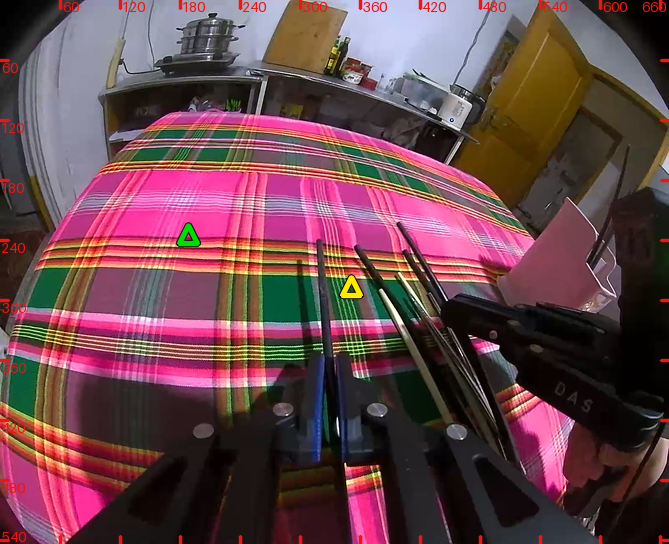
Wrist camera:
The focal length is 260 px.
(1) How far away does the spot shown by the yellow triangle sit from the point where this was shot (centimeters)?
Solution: I'd say 18.8 centimetres.
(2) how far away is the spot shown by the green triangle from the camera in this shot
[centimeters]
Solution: The depth is 16.9 centimetres.
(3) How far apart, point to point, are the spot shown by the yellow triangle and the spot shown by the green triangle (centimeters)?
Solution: About 13.1 centimetres.
